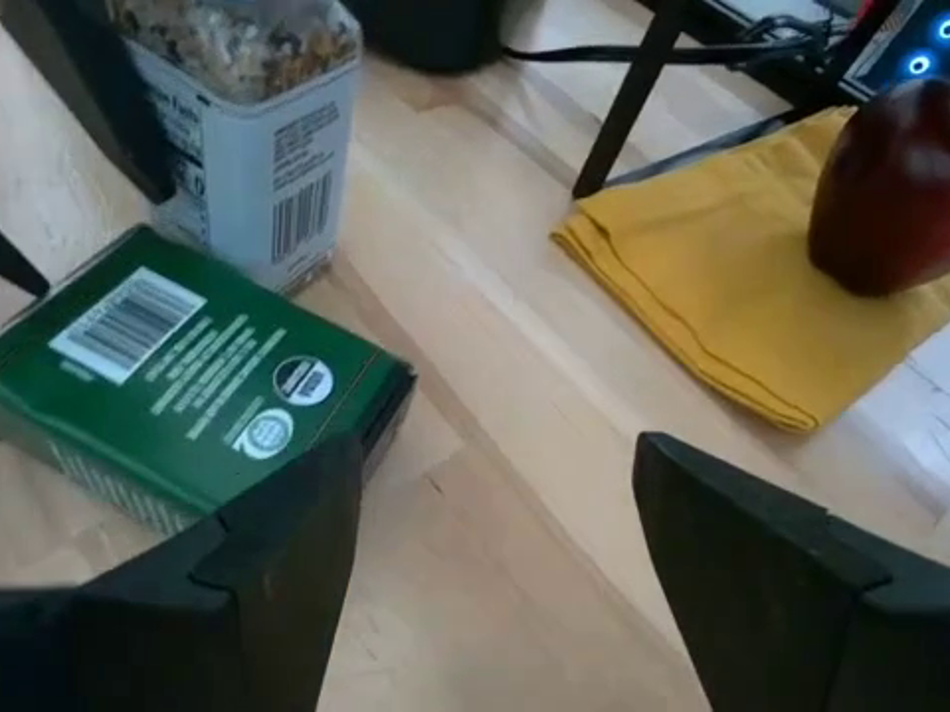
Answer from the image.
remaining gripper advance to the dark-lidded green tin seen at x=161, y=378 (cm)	3.1
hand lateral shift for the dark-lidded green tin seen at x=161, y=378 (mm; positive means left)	71
